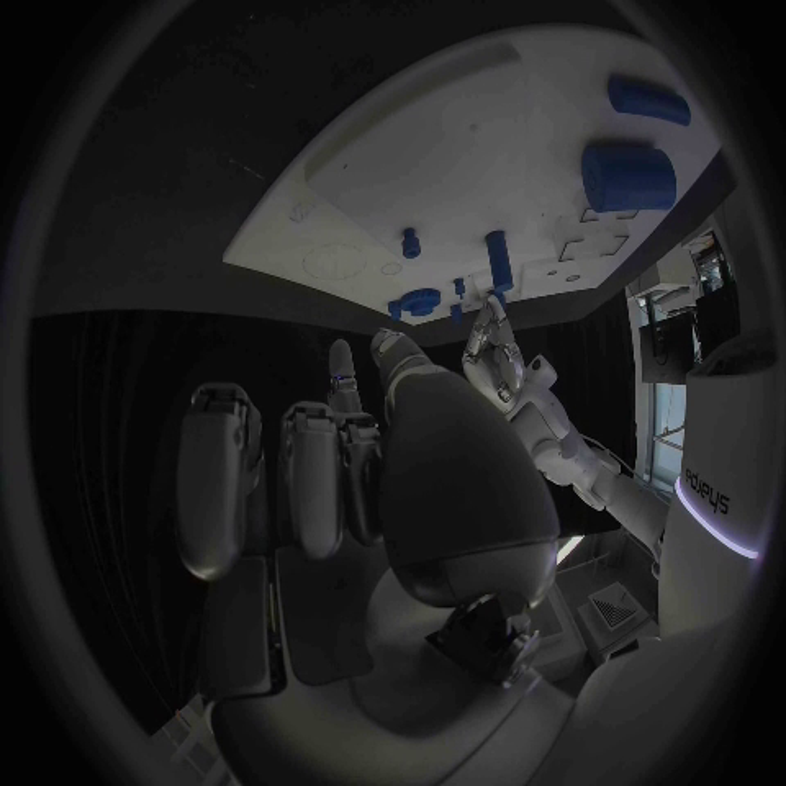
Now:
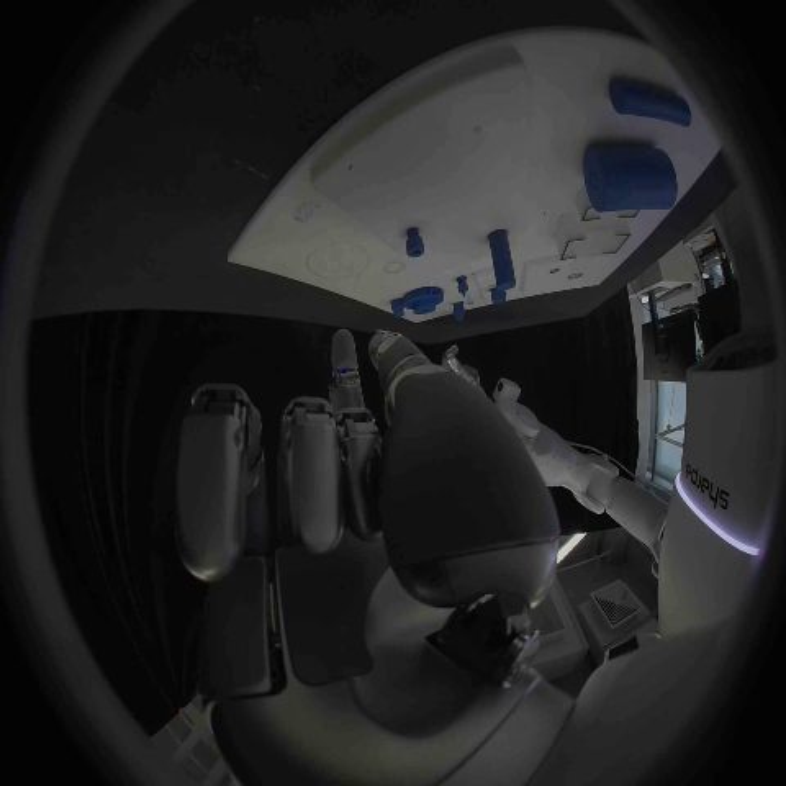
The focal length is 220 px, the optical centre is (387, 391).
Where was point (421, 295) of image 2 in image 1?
[418, 297]
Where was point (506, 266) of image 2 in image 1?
[504, 267]
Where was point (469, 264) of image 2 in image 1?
[466, 266]
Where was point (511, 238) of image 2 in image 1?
[509, 239]
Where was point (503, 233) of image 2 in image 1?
[500, 234]
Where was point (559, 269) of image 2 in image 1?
[557, 271]
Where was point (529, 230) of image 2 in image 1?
[527, 231]
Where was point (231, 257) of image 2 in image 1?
[226, 258]
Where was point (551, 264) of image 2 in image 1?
[549, 266]
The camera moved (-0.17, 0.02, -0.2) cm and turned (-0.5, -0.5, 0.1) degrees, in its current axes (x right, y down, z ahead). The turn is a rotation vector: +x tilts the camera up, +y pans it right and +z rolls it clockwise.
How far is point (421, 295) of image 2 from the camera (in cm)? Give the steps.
Same point in image 1: (418, 297)
Lens distortion: too large to triangulate
Depth ≈ 28.7 cm
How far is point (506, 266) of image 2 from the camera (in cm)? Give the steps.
Same point in image 1: (504, 267)
Lens distortion: too large to triangulate
Depth ≈ 14.5 cm
